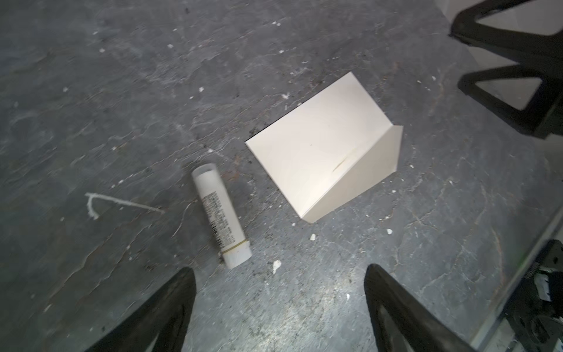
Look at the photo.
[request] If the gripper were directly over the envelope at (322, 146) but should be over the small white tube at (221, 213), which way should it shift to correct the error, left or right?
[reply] left
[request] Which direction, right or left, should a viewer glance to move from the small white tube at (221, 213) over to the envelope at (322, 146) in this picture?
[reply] right
